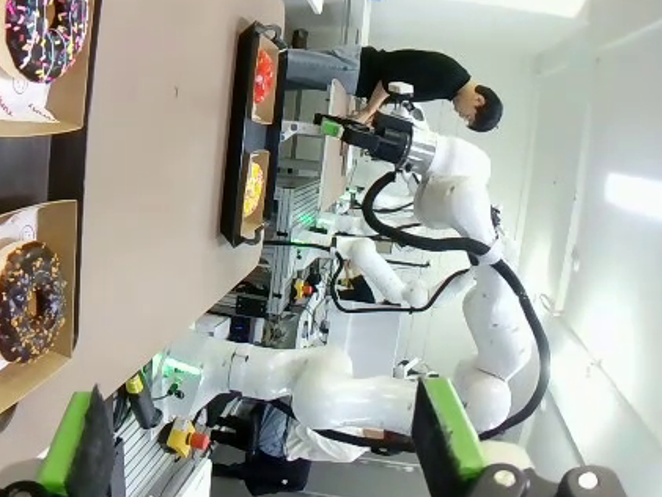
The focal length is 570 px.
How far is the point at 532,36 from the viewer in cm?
448.5

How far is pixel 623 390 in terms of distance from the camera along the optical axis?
3.148 m

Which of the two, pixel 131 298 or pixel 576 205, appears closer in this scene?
pixel 131 298

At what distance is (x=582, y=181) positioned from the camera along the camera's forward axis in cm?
418.6

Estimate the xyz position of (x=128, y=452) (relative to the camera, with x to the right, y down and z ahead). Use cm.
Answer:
(-38.2, 40.2, 100.8)

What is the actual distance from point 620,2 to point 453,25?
1.531 m

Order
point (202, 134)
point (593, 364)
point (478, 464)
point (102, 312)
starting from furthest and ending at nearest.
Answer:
point (593, 364) > point (202, 134) > point (102, 312) > point (478, 464)

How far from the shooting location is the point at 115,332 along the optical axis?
60.7cm

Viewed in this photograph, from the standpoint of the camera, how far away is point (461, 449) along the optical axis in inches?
4.27

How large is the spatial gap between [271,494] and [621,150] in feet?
10.659

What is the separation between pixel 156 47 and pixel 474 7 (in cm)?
427.8

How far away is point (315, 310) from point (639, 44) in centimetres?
266.7

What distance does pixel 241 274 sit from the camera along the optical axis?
113.0 cm

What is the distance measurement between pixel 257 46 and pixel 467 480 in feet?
2.861

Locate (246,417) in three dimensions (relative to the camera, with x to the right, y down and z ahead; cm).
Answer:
(-51.0, 106.1, 342.5)

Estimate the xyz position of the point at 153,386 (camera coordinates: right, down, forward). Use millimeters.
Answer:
(-349, 280, 1078)

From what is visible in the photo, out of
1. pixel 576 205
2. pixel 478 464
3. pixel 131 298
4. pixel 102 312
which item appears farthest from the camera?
pixel 576 205

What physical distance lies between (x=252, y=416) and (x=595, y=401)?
2.257 m

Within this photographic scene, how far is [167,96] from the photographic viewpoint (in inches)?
25.66

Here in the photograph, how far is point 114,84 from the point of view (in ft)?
1.695

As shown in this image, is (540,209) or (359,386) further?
(540,209)

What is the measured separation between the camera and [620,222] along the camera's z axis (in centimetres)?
348.0

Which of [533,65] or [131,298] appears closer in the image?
[131,298]
